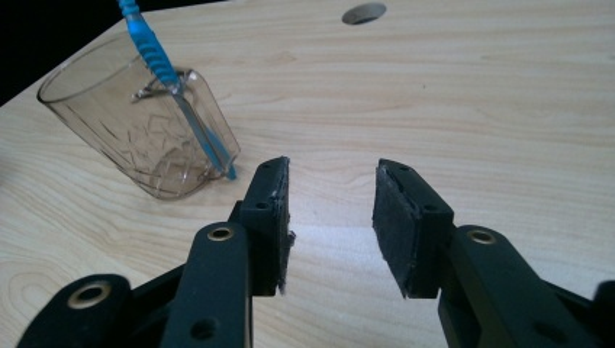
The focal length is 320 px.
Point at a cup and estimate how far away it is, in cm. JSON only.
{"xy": [103, 92], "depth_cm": 16.8}
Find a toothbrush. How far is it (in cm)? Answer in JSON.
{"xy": [150, 50], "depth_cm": 16.8}
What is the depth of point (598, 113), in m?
0.185
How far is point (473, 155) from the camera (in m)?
0.191
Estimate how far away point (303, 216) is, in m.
0.198
